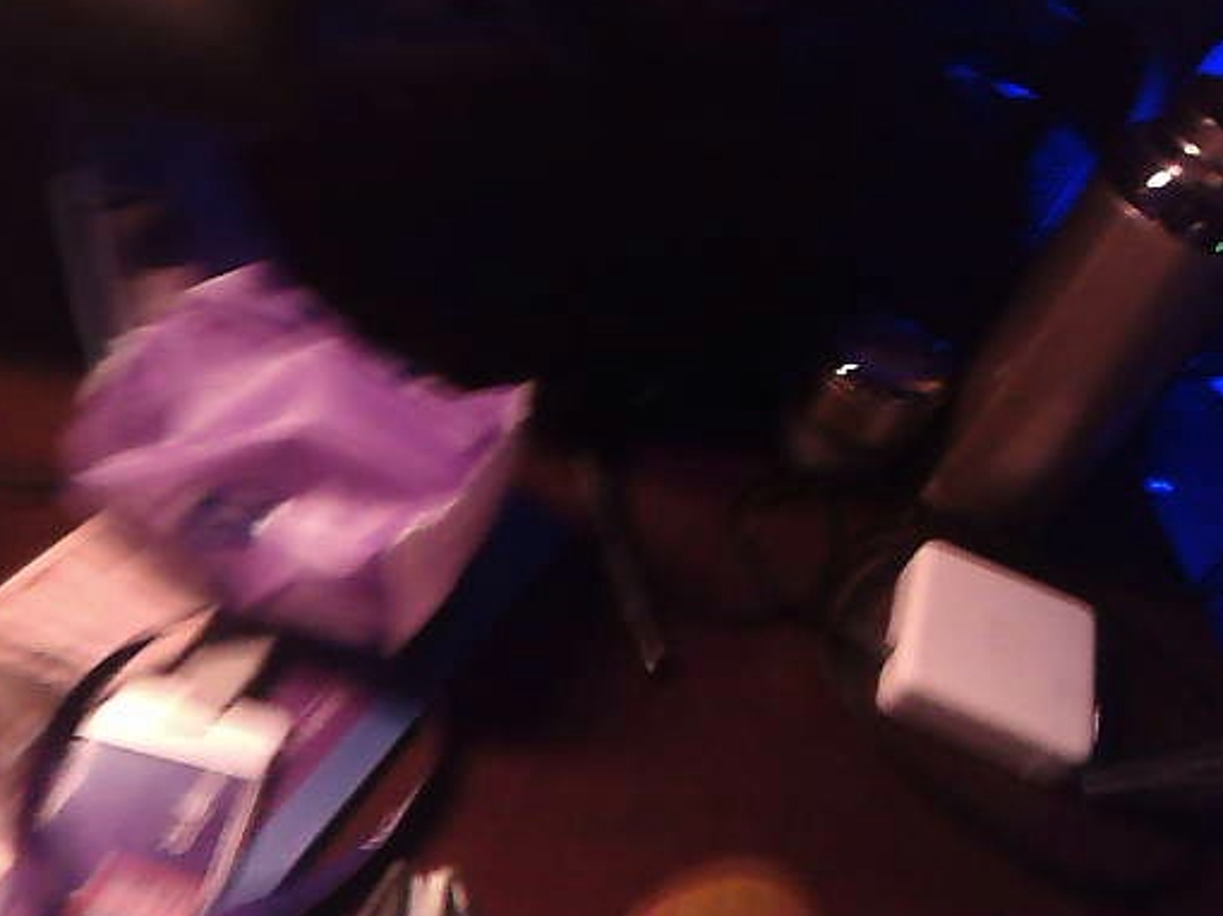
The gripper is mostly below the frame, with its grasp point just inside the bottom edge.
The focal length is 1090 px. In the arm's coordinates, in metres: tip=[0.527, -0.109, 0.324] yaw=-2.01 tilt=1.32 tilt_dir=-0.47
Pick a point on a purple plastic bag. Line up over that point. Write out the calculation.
Purple plastic bag: pixel (332, 483)
Where the gripper would land: below the picture
Gap right in the picture ≈ -0.035 m
Gap up in the picture ≈ 0.212 m
Picture right, in the arm's axes = (cos(yaw), sin(yaw)) = (cos(-2.01), sin(-2.01)) = (-0.425, -0.905)
Picture up, in the arm's axes = (-sin(yaw), cos(yaw)) = (0.905, -0.425)
Move = gap right * picture right + gap up * picture up = -0.035 * (-0.425, -0.905) + 0.212 * (0.905, -0.425) = (0.207, -0.058) m
Target = tip + move = (0.527, -0.109) + (0.207, -0.058) = (0.734, -0.167) m
Length of the move = sqrt(0.207^2 + (-0.058)^2) = 0.215 m
Lined up already (within 0.02 m)? 0.215 >= 0.02, so no
